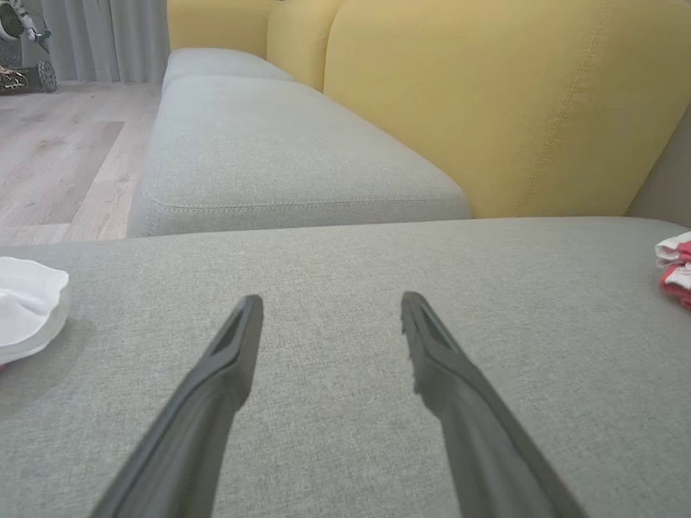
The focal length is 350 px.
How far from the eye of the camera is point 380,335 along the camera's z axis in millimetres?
230

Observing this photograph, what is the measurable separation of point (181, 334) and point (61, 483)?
0.09 meters

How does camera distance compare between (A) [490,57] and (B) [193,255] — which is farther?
(A) [490,57]

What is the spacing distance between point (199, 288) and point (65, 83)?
3.50 m

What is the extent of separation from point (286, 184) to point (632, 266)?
1.415ft

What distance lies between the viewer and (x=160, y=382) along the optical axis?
7.10 inches

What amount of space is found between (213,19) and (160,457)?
2861 mm

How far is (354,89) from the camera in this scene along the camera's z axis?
3.818ft

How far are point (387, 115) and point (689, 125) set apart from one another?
2.040 feet

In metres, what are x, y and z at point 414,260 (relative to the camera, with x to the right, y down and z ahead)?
(0.063, 0.001, 0.322)

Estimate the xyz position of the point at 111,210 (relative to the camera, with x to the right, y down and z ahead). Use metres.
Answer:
(-0.748, -0.157, 1.088)

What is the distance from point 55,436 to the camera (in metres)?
0.15

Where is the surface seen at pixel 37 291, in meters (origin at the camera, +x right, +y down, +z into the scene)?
(-0.177, 0.019, 0.188)

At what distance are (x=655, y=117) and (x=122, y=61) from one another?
3636mm

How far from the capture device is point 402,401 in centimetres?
18.9

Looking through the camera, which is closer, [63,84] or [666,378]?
[666,378]

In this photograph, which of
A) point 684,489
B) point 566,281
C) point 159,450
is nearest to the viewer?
point 159,450

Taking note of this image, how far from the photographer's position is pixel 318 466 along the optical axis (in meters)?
0.15

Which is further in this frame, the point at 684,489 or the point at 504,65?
the point at 504,65

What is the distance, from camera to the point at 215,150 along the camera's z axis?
0.57 m

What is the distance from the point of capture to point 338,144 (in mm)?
661

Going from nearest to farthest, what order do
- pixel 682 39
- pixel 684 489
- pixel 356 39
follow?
pixel 684 489 < pixel 682 39 < pixel 356 39

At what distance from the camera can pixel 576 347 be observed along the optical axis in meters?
0.24
